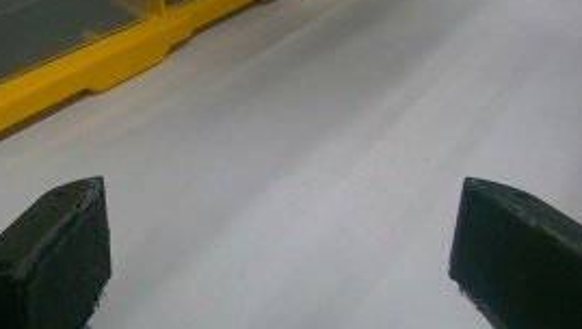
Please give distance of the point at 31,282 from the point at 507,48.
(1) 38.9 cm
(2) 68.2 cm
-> (1) 38.9 cm
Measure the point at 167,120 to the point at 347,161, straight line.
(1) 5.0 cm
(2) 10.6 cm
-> (2) 10.6 cm
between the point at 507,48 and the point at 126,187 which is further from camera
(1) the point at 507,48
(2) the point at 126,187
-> (1) the point at 507,48
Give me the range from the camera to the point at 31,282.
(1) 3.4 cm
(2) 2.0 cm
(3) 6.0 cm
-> (3) 6.0 cm
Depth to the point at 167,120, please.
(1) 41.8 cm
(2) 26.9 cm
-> (2) 26.9 cm
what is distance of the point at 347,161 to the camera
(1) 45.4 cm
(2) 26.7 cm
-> (2) 26.7 cm
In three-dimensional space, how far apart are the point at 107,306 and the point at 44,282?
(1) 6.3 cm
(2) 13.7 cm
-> (2) 13.7 cm
